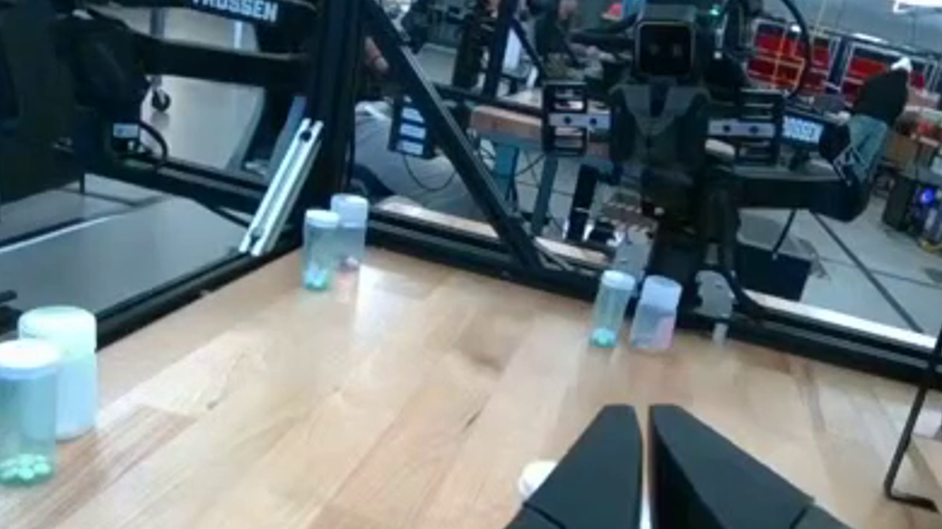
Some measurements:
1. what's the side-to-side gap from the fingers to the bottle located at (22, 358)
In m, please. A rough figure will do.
0.25 left
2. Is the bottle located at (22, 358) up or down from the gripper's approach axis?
down
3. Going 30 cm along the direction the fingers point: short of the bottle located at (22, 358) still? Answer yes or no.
No
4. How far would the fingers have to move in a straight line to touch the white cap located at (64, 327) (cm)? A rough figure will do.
37
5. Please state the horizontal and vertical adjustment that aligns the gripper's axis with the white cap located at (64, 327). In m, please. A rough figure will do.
0.26 left, 0.08 down
